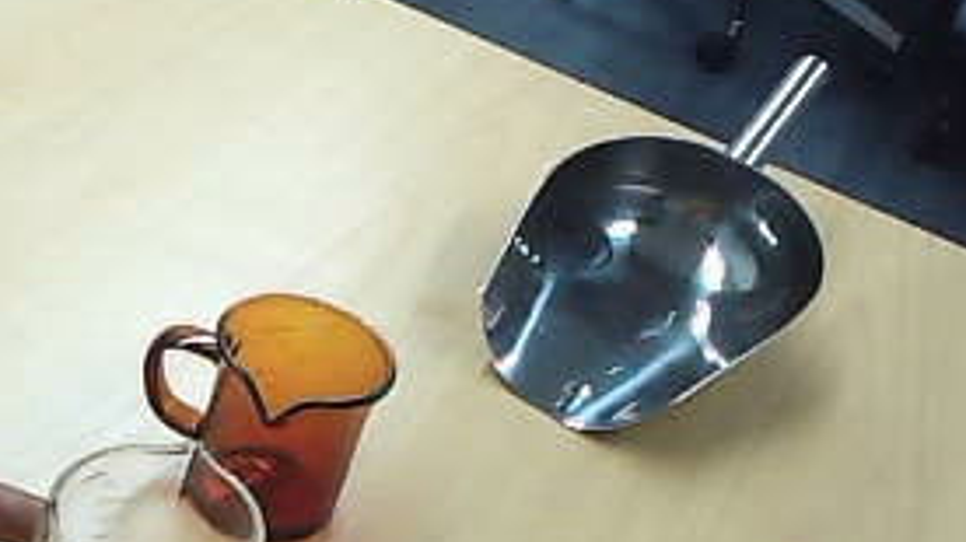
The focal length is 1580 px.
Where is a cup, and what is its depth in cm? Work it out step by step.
Pixel: (299, 365)
Opposite edges: (206, 502), (303, 296)
Span in the image = √((303 - 206)² + (502 - 296)²) = 228 px
Actual span ≈ 7.4 cm
Depth = focal length · actual span / span in the image = 1580 · 7.4 / 228 = 51.3 cm
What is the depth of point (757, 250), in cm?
68.9
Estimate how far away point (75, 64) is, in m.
0.76
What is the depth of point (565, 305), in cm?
66.7
